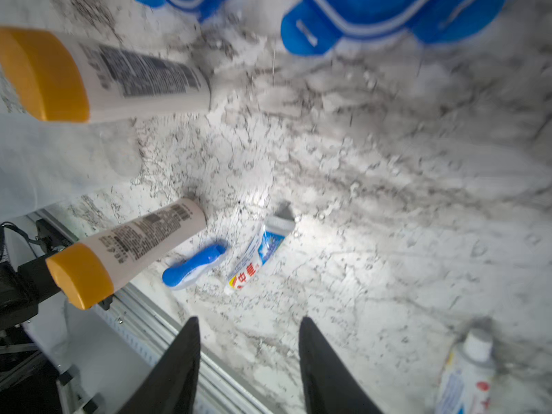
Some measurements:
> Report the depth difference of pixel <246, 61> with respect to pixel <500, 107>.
4 centimeters
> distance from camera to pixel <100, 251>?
14 centimeters
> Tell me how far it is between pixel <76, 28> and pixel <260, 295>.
33 centimeters
